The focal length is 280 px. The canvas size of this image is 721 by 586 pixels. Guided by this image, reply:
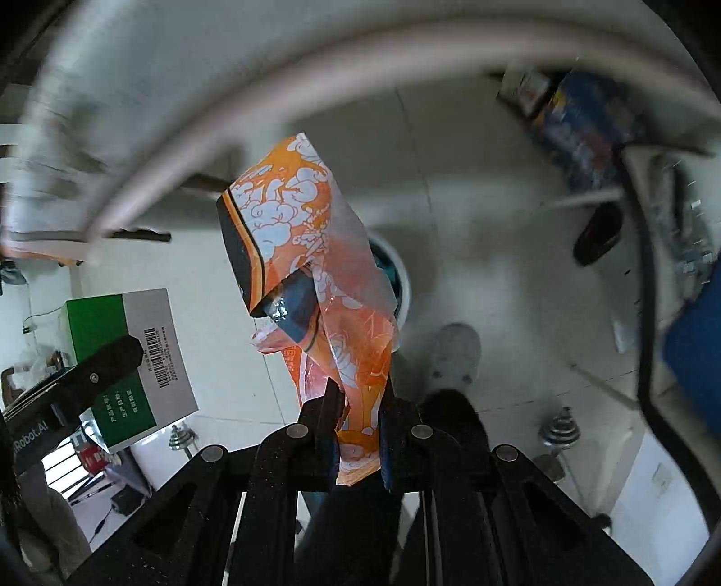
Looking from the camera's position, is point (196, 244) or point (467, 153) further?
point (196, 244)

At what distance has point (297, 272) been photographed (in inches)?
3.87

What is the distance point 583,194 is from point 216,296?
1.092 metres

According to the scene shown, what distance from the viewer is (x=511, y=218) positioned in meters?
0.627

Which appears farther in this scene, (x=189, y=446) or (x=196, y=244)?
(x=189, y=446)

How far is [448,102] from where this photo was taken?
60.4 cm

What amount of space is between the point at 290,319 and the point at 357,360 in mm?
29

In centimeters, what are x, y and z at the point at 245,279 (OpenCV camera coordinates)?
(-4.3, -1.0, 10.0)

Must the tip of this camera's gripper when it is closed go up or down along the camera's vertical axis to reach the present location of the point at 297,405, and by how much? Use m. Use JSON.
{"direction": "down", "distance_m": 0.295}

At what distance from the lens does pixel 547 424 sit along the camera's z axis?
2.092 feet

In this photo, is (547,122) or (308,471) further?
(547,122)

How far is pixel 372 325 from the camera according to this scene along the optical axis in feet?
0.339

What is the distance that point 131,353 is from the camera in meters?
0.119

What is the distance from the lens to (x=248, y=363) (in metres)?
0.894

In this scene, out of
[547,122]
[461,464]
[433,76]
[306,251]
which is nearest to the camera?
[461,464]

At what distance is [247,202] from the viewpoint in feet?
0.321

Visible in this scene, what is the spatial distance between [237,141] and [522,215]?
93.3 centimetres

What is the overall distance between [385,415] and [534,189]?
77.3cm

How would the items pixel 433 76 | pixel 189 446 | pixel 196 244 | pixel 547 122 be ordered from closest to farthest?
1. pixel 547 122
2. pixel 433 76
3. pixel 196 244
4. pixel 189 446

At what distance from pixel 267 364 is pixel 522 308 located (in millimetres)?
796

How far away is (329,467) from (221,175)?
3.329ft

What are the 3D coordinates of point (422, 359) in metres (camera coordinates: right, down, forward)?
(0.177, 0.146, 0.746)

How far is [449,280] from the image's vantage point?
0.695 meters

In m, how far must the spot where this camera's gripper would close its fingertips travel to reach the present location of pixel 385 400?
0.030

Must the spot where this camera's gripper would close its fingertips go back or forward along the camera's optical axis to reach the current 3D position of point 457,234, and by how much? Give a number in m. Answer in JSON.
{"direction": "forward", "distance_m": 0.541}

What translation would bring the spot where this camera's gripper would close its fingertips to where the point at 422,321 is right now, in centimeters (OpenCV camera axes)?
(16.7, 0.3, 60.1)

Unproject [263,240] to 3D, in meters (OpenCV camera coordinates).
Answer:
(-0.035, -0.024, 0.096)
